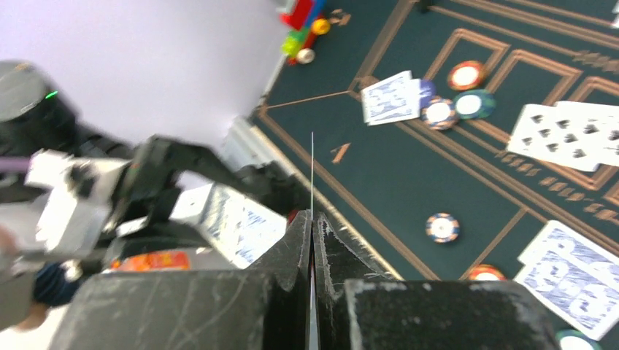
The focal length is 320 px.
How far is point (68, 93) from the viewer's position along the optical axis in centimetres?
57.4

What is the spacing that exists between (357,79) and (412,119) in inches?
5.60

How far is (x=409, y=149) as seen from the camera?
0.502 m

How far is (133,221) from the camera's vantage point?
303mm

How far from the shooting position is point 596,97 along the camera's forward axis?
35.7cm

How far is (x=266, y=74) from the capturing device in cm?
75.8

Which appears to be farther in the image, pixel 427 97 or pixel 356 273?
pixel 427 97

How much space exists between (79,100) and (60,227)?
504 mm

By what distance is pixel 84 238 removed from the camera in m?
0.220

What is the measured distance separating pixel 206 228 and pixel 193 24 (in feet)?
1.518

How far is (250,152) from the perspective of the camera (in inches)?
30.13

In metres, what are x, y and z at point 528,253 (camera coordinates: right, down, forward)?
(0.262, 0.091, 0.384)

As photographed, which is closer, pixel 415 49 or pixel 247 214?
pixel 247 214

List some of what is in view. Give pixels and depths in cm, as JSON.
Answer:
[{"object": "green mat", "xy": [409, 175], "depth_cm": 49.8}]

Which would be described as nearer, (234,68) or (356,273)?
(356,273)

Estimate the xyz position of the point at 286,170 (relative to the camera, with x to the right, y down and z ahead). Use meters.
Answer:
(-0.062, -0.020, 0.681)

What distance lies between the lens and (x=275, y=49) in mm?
745

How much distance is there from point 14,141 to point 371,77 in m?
0.485
